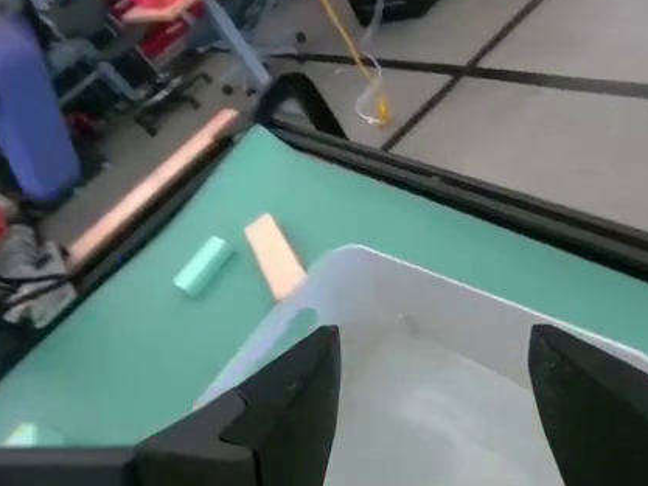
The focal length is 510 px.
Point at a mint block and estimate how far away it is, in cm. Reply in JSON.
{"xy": [204, 264], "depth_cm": 46.7}
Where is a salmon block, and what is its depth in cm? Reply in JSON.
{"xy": [274, 256], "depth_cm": 42.6}
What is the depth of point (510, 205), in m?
0.343
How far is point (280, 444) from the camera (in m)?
0.065
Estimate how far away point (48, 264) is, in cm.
61.1
